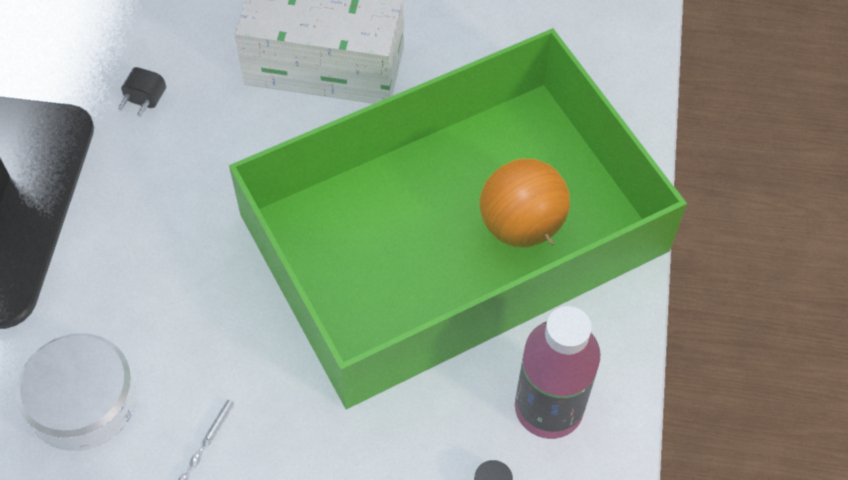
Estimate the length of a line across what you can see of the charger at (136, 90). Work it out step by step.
Physical size ≈ 3.4 cm
Endpoints: (123, 83), (157, 102)
Size in pixels = sqrt((157 - 123)^2 + (102 - 83)^2) = 39 px
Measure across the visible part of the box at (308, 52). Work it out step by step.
Physical size ≈ 14.3 cm
Endpoints: (238, 52), (402, 52)
Size in pixels = 402 - 238 = 164 px
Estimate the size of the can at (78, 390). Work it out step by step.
Physical size ≈ 8.3 cm
Endpoints: (29, 424), (126, 359)
Size in pixels = sqrt((126 - 29)^2 + (424 - 359)^2) = 117 px
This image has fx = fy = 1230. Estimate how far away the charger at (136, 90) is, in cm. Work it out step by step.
Distance = focal length * physical size / size in pixels = 1230 * 3.4 / 39 = 107.2 cm
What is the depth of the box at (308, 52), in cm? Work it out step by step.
Distance = focal length * physical size / size in pixels = 1230 * 14.3 / 164 = 107.2 cm
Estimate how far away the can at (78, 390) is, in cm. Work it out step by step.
Distance = focal length * physical size / size in pixels = 1230 * 8.3 / 117 = 87.3 cm
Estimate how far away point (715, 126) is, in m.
1.965
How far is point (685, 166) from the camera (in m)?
1.926
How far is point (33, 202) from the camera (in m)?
1.027
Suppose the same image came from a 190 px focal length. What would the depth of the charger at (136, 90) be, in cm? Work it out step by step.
Distance = focal length * physical size / size in pixels = 190 * 3.4 / 39 = 16.6 cm
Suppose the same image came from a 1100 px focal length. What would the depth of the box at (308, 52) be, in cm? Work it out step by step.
Distance = focal length * physical size / size in pixels = 1100 * 14.3 / 164 = 95.9 cm
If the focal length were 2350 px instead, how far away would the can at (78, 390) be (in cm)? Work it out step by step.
Distance = focal length * physical size / size in pixels = 2350 * 8.3 / 117 = 166.7 cm
